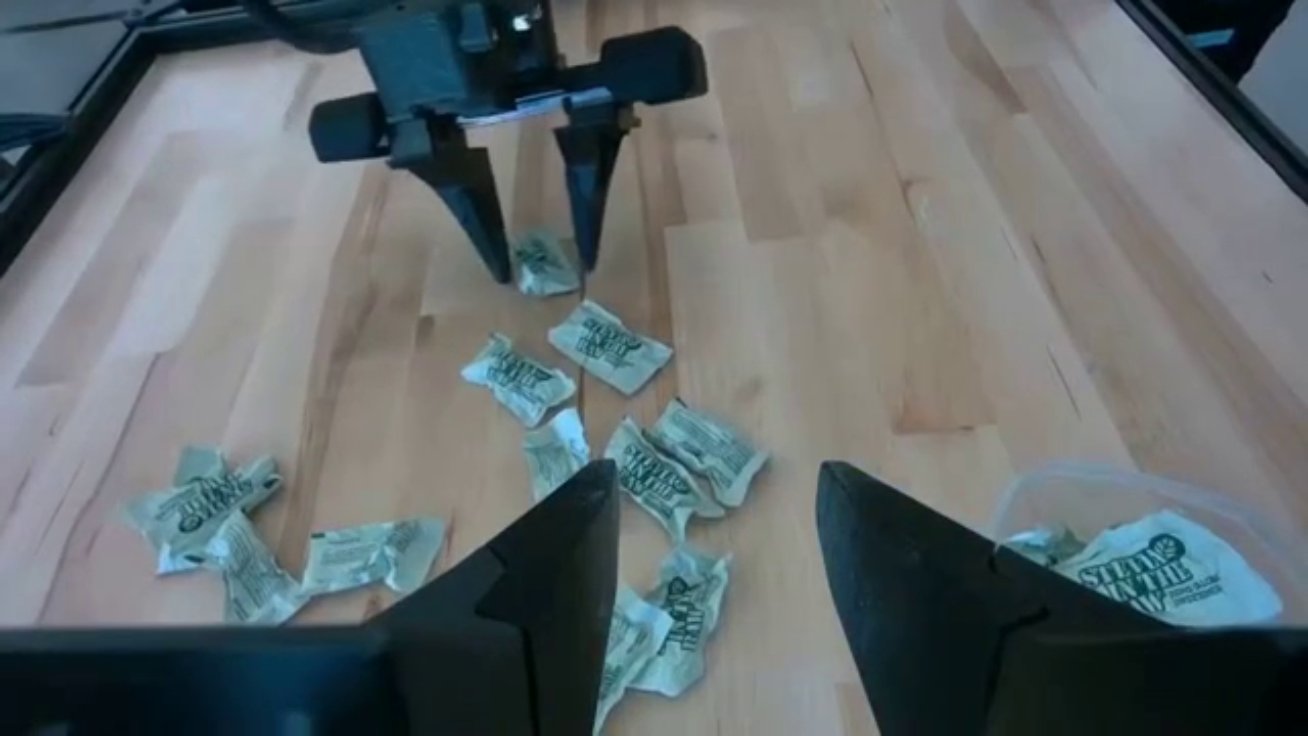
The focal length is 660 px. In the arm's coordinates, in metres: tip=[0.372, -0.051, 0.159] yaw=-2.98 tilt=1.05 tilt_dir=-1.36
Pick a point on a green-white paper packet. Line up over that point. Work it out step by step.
Green-white paper packet: at (624, 356)
Spot straight below the gripper: (728, 711)
Offset right in the picture ≈ -0.039 m
Offset up in the picture ≈ 0.149 m
Picture right, in the arm's axes = (cos(yaw), sin(yaw)) = (cos(-2.98), sin(-2.98)) = (-0.987, -0.161)
Picture up, in the arm's axes = (-sin(yaw), cos(yaw)) = (0.161, -0.987)
Move = offset right × picture right + offset up × picture up = -0.039 × (-0.987, -0.161) + 0.149 × (0.161, -0.987) = (0.062, -0.141) m
Target = tip + move = (0.372, -0.051) + (0.062, -0.141) = (0.434, -0.192) m
Distance to move = √(0.062² + (-0.141)²) = 0.154 m
Lined up before moving (within 0.02 m)? 0.154 ≥ 0.02, so no
